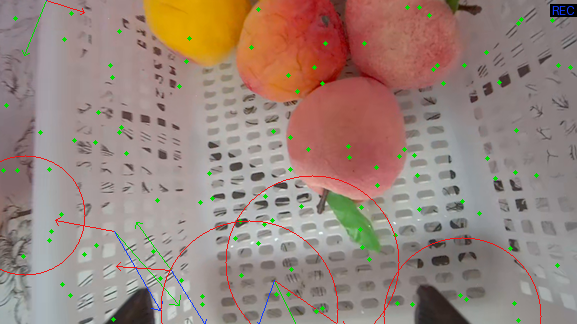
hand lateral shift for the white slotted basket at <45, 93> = 13 cm to the left
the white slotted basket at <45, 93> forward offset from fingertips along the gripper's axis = 10 cm
